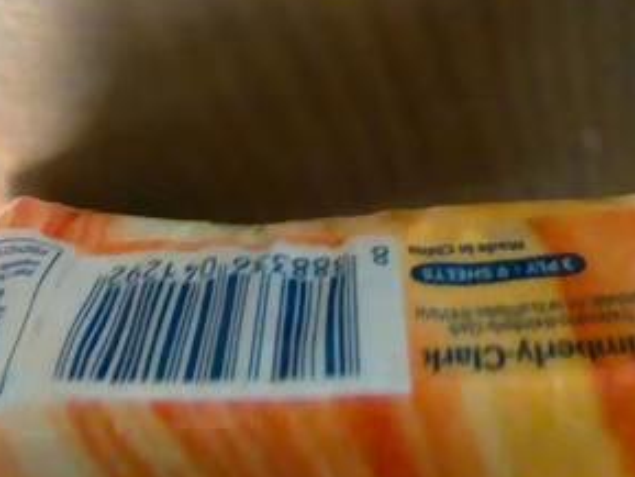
Q: What's your best estimate of how long the printed barcode seen at x=244, y=322 is? Tell me briefly.
A: Probably 24 mm.
